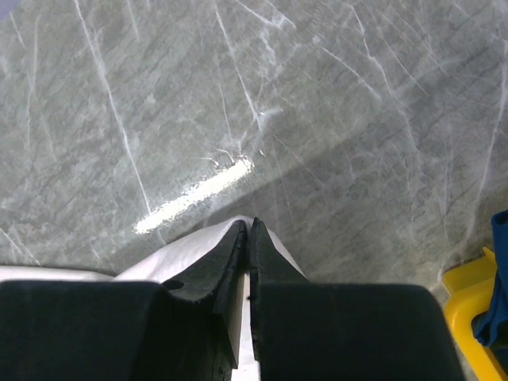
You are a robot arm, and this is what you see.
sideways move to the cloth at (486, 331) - Right 13.4 centimetres
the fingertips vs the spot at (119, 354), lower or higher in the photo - Higher
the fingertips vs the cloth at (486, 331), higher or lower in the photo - Higher
